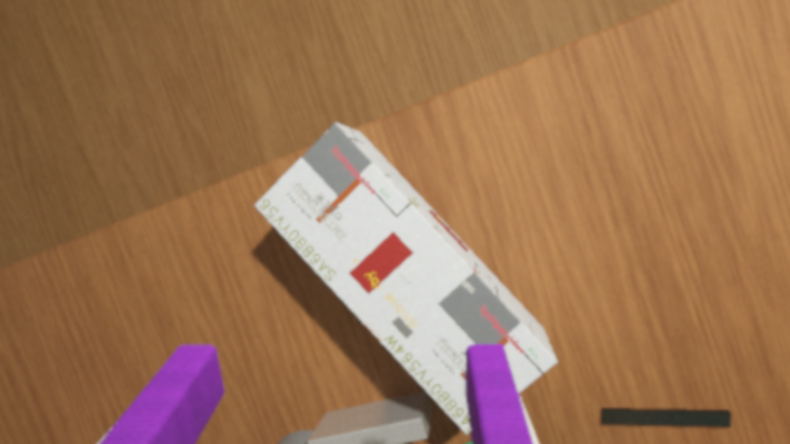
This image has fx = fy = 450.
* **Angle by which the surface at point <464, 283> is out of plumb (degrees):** 89
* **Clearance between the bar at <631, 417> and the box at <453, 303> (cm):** 6.2
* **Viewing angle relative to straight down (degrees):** 12
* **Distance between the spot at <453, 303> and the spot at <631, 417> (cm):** 14.6
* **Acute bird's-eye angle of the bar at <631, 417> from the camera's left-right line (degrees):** 3
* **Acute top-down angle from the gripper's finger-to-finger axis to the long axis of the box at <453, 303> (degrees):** 47
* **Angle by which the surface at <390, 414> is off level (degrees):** 90
